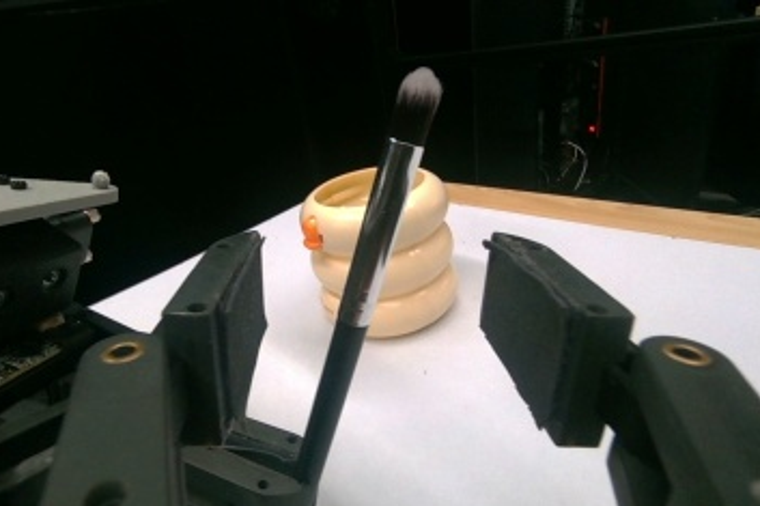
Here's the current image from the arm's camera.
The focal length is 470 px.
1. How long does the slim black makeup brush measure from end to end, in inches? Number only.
4
